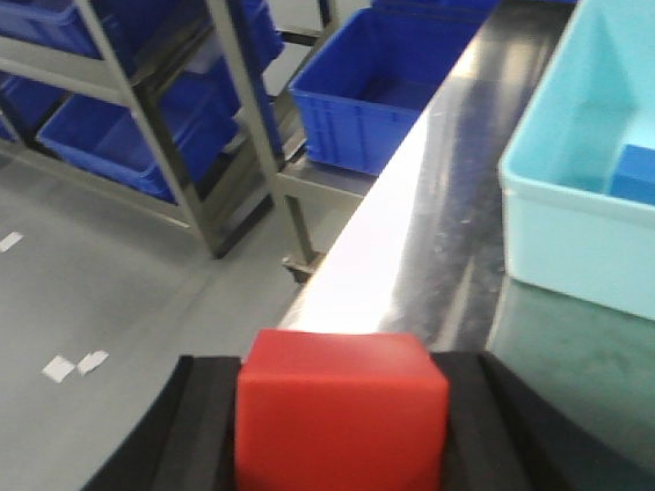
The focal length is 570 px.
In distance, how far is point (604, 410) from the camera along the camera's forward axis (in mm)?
346

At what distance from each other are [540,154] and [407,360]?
333mm

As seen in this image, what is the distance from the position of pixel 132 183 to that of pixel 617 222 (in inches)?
49.85

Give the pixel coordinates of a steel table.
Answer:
[448,220]

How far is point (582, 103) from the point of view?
51.2 cm

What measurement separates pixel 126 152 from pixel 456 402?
60.09 inches

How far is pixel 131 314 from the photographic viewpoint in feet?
4.637

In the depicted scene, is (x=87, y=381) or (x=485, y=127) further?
(x=87, y=381)

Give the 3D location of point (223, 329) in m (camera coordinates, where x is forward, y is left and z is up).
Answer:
(1.353, 0.244, -0.198)

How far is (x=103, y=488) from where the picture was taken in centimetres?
7.8

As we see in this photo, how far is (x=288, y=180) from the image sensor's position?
3.793ft

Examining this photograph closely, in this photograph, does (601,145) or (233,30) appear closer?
(601,145)

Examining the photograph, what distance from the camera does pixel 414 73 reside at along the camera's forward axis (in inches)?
49.90

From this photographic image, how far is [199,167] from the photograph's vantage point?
4.369ft

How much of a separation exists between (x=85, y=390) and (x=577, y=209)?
1.237m

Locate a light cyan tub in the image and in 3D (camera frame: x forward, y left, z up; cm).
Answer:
(612,151), at (47.6, -23.7, 7.9)

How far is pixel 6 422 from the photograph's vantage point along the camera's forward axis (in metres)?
1.271

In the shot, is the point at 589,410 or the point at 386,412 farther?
the point at 589,410

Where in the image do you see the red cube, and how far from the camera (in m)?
(337,429), 0.094 m

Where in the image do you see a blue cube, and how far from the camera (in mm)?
(643,174), 421 mm

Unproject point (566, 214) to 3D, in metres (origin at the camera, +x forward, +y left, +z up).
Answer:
(0.328, -0.137, 0.018)
